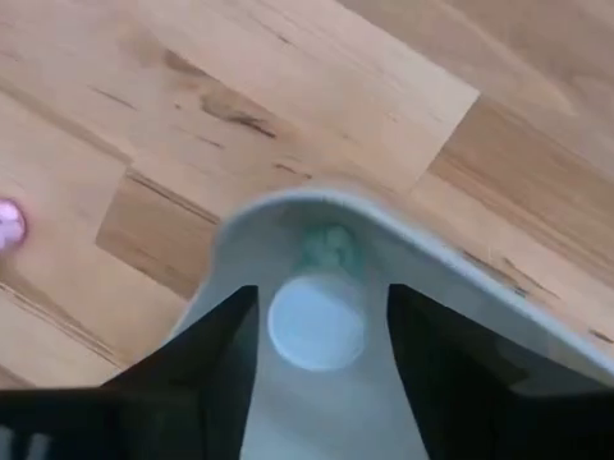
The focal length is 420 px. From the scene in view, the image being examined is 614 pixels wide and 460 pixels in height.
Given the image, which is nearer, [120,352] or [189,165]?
[189,165]

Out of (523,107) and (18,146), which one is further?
(18,146)

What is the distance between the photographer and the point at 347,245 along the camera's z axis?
0.159 meters

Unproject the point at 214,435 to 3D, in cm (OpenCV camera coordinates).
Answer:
(-1.5, 3.3, 6.5)

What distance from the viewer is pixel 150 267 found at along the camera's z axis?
18.0 cm

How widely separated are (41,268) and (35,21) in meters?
0.106

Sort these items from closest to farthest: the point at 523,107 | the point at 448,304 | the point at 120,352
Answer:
the point at 523,107 → the point at 448,304 → the point at 120,352

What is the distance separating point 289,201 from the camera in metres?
0.164

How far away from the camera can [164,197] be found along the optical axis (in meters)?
0.171

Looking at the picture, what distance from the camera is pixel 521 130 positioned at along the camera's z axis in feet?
0.488

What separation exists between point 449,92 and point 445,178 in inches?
1.20

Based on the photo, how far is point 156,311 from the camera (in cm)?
18.6

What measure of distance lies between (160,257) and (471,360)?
14.4cm

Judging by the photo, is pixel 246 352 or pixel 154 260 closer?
pixel 246 352

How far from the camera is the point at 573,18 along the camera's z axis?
0.450 feet

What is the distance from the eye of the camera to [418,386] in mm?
87

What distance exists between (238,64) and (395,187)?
75 mm

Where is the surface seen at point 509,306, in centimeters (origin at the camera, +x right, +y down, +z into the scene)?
(7.9, 3.0, 16.6)

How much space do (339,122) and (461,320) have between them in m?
0.094

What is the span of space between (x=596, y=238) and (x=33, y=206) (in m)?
0.230

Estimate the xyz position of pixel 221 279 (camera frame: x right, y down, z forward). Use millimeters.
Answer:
(-36, 21, 176)

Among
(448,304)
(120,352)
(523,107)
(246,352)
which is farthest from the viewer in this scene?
(120,352)

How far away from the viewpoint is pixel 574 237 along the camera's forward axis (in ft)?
0.514
